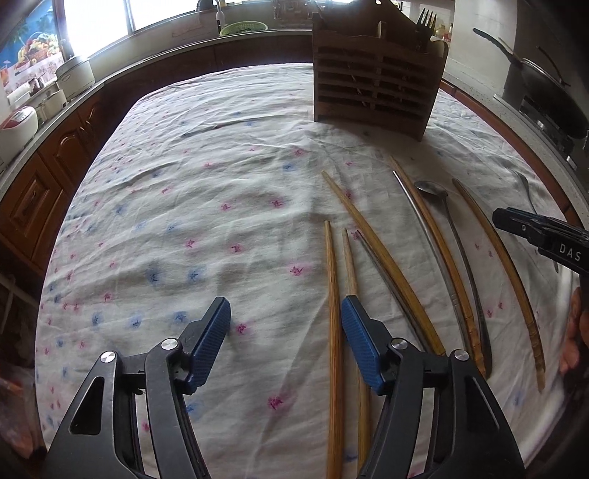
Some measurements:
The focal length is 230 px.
| depth reading for the wooden utensil holder seen at (376, 85) | 19 cm |
| front-most of the white flowered cloth seen at (206, 184), point (251, 76) | the white flowered cloth seen at (206, 184) |
| the metal spoon seen at (431, 189) distance to camera | 17 cm |
| point (328, 218) ↔ the white flowered cloth seen at (206, 184) distance | 11 cm |
| farther from lens, point (464, 194) or point (418, 279) | point (464, 194) |
